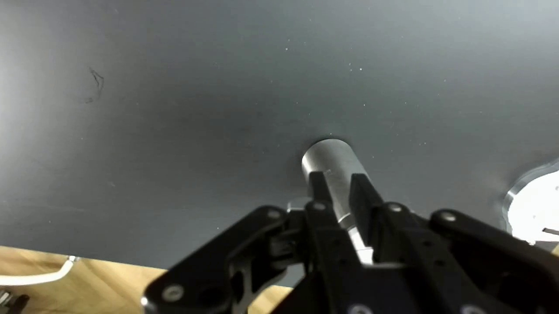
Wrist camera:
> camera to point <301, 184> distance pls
I'd say 0.593 metres.
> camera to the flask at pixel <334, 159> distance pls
I'd say 0.476 metres.
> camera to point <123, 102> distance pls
I'd say 0.493 metres.
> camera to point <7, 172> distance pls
I'd say 0.526 metres.
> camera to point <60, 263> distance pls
I'd say 1.536 metres.
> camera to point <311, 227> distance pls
I'd say 0.110 metres.
